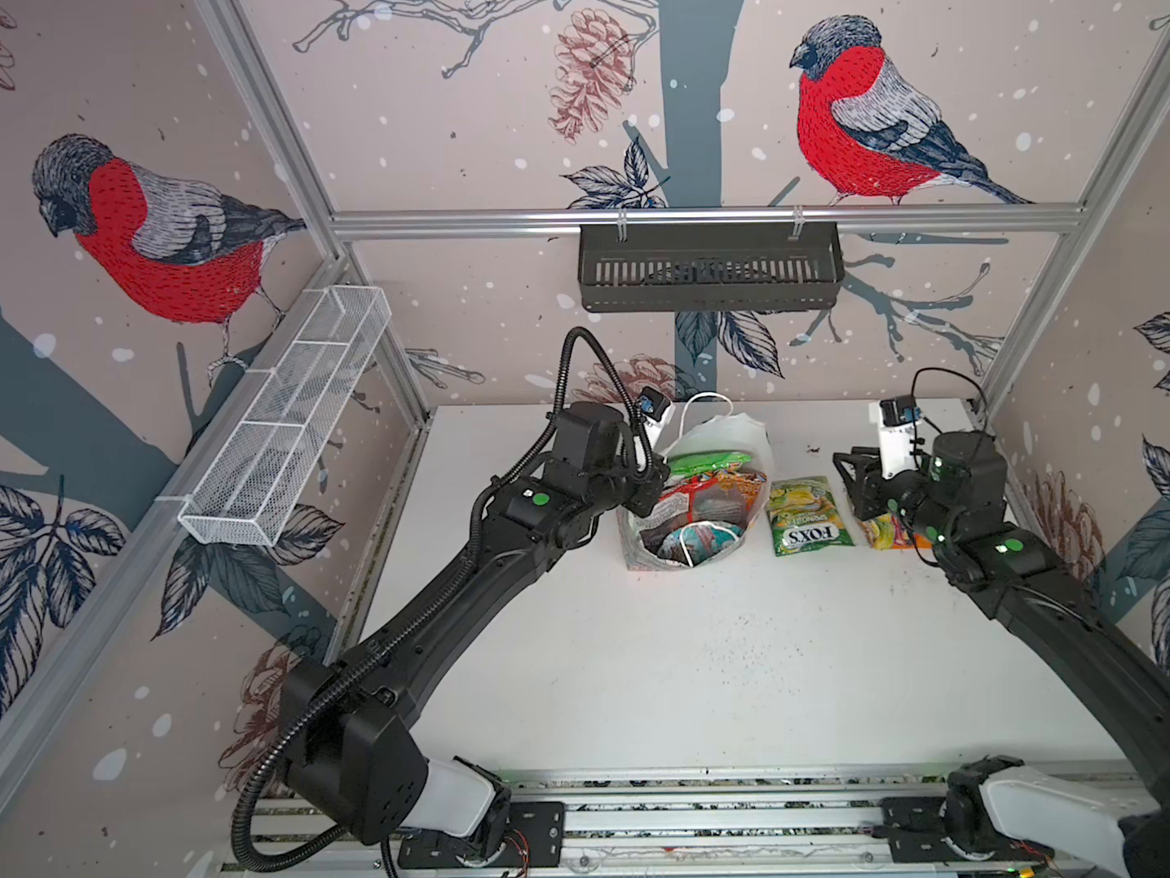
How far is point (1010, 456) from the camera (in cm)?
118.0
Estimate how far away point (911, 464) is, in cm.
67.6
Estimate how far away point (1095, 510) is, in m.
0.944
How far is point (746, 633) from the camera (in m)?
0.928
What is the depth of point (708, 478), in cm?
84.5
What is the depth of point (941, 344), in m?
1.162
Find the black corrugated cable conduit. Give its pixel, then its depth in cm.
(549, 424), 60.0 cm
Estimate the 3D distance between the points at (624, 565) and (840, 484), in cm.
43.2
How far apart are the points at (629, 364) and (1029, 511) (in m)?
0.822
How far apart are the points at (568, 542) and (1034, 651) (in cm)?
43.1
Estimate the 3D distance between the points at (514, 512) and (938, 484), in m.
0.421
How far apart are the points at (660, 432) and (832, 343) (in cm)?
60.9
